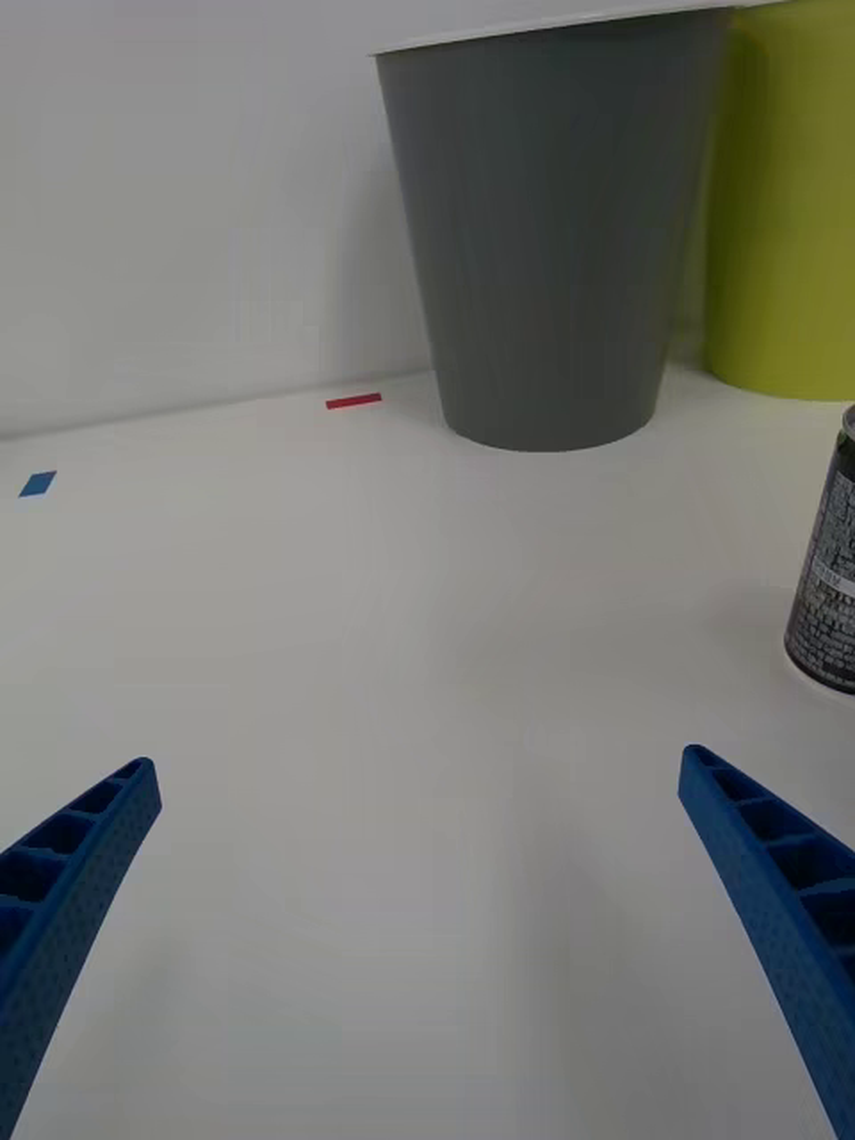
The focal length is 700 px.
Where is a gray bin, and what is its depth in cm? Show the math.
Pixel: (547, 219)
Endpoints: (551, 30), (606, 442)
Size in the image = sqrt((606 - 551)^2 + (442 - 30)^2) = 416 px
Actual size: about 22.7 cm
Depth = focal length * actual size / size in the image = 700 * 22.7 / 416 = 38.2 cm
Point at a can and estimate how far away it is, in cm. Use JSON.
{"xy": [820, 631], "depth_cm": 26.5}
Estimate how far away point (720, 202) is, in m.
0.48
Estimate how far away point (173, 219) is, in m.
0.51
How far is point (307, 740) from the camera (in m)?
0.28
